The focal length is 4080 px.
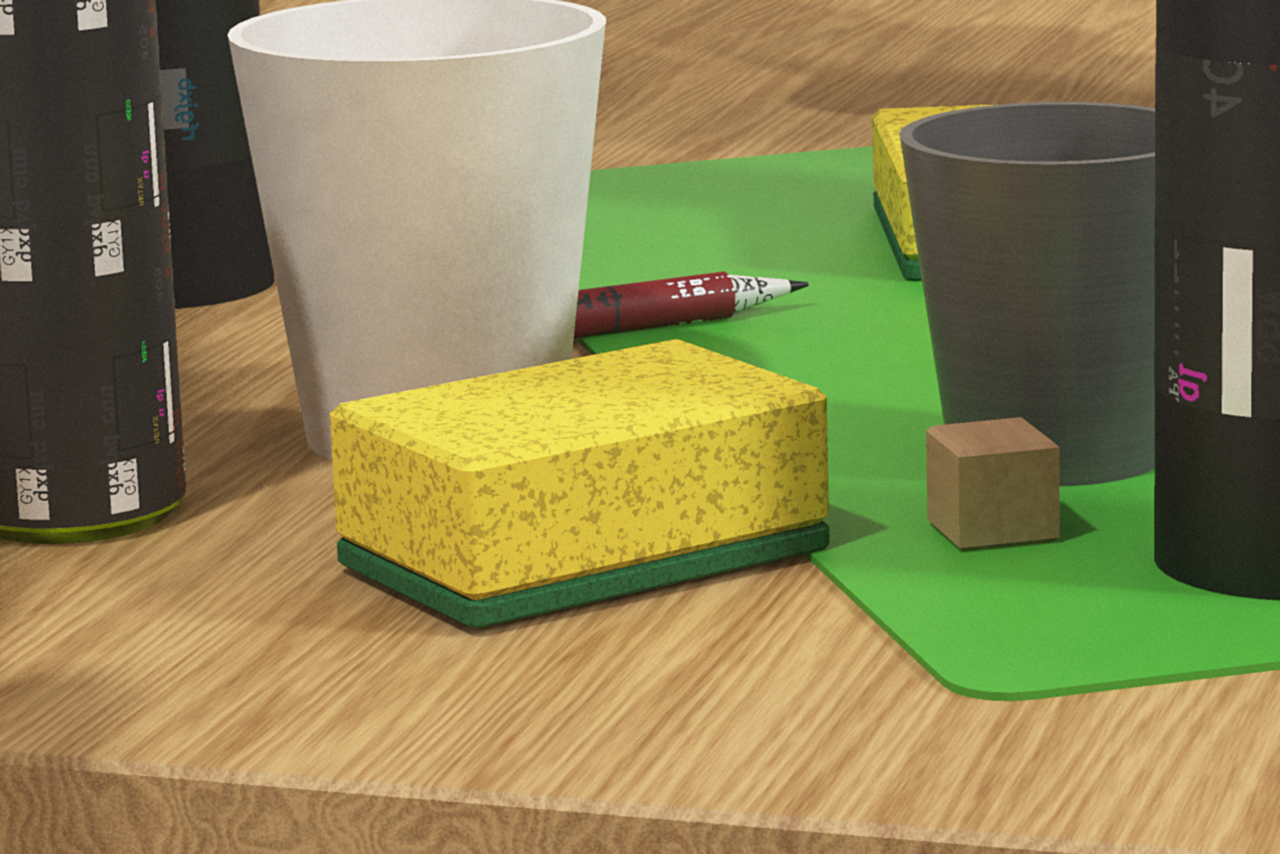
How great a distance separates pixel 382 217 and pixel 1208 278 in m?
0.211

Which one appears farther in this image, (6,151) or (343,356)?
(343,356)

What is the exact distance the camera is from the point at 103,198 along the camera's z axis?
916 millimetres

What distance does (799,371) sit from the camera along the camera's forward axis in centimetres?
105.9

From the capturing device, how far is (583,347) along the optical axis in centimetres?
109.7

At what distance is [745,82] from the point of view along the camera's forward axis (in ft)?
4.778

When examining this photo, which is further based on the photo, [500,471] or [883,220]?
[883,220]

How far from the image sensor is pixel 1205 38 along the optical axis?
841 mm

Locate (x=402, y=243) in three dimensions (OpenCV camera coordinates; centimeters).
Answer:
(-5.6, -4.3, 96.4)

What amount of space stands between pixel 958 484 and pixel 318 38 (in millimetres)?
224

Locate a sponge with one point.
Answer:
[579, 480]

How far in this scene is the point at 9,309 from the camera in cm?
91.9

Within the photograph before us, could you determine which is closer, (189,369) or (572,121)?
(572,121)

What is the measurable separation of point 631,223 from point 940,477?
1.106ft

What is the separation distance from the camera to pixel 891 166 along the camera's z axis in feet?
3.854

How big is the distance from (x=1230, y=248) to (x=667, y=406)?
128mm

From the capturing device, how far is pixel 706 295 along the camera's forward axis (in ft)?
3.626

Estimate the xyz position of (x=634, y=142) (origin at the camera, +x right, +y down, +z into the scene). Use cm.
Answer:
(-0.2, -9.5, 136.0)
